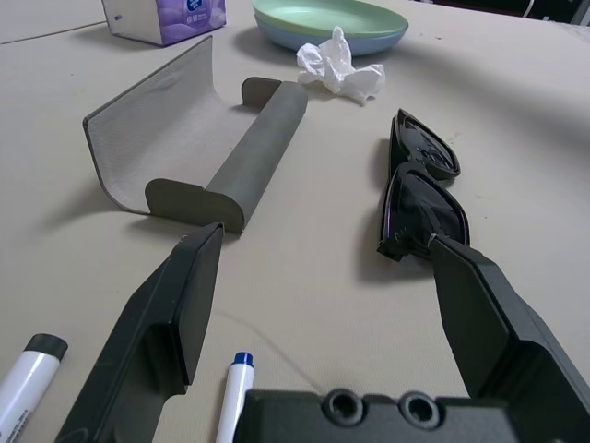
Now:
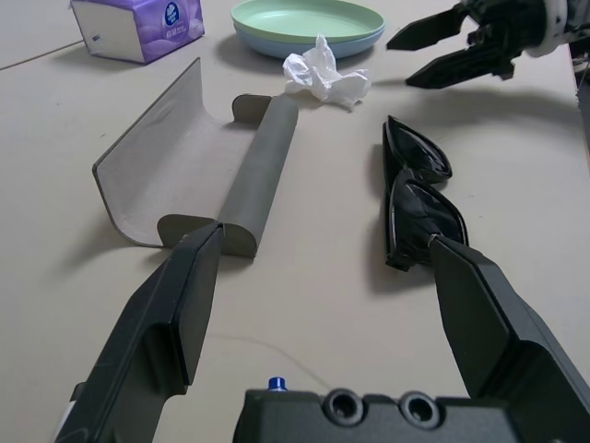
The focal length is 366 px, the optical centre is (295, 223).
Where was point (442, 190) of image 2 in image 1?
[447, 187]
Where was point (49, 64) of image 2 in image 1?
[70, 39]
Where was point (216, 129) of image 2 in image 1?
[223, 110]
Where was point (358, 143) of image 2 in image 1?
[365, 136]
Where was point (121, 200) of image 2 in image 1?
[112, 162]
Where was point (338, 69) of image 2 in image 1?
[353, 64]
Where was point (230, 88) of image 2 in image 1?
[243, 75]
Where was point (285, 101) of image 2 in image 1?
[295, 86]
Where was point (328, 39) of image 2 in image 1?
[346, 33]
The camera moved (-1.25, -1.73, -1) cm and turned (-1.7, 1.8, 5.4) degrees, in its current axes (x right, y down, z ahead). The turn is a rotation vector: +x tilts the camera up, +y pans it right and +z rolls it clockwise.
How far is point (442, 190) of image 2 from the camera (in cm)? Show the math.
Same point in image 1: (447, 187)
Lens distortion: small
Corrected for the turn = (447, 187) rotated by (1.7, -1.8, -5.4) degrees = (430, 163)
Shift in y = 163 - 190 = -27 px
Pixels from centre = 163 - 223 = -60 px
Depth = (focal length * move down - pixels from centre * move ahead) / shift = (366 * (-1.73) - (-60) * (-1)) / (-27) = (-633.18 - 60) / (-27) = -693.18 / (-27) = 25.7 cm
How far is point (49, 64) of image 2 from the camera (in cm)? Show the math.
Same point in image 1: (70, 39)
Lens distortion: small
Corrected for the turn = (70, 39) rotated by (1.7, -1.8, -5.4) degrees = (33, 45)
Shift in y = 45 - 64 = -19 px
Pixels from centre = 45 - 223 = -178 px
Depth = (focal length * move down - pixels from centre * move ahead) / shift = (366 * (-1.73) - (-178) * (-1)) / (-19) = (-633.18 - 178) / (-19) = -811.18 / (-19) = 42.7 cm
